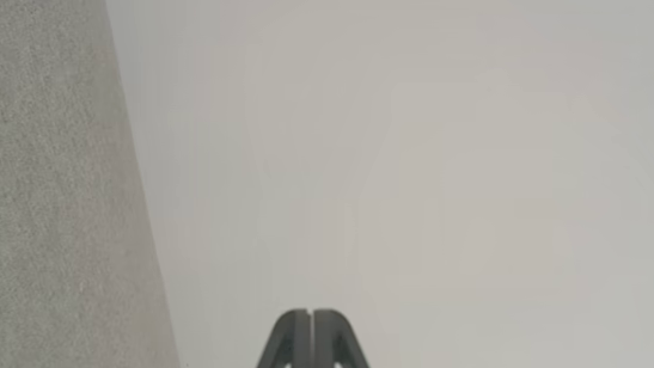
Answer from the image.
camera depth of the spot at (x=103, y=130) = 33 centimetres
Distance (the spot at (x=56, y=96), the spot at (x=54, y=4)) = 5 centimetres
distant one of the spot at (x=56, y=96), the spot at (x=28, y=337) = the spot at (x=56, y=96)
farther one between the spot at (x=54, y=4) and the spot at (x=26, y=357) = the spot at (x=54, y=4)
